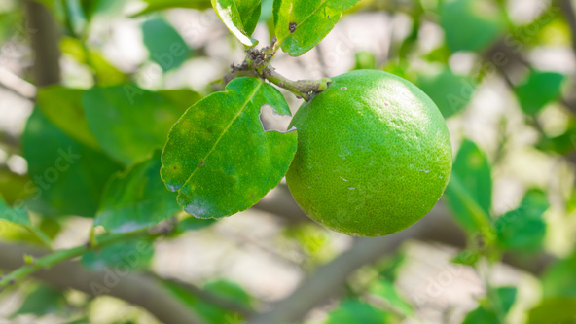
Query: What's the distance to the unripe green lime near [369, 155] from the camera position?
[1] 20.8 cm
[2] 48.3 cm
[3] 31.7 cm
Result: 3
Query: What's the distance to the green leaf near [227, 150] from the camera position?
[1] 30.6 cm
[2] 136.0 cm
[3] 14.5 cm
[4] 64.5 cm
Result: 1
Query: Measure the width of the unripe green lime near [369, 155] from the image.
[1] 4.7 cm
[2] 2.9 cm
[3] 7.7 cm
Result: 1
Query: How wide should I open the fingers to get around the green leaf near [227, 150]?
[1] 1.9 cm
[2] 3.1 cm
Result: 2
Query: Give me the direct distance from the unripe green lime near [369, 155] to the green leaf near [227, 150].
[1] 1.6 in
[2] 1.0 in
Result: 1
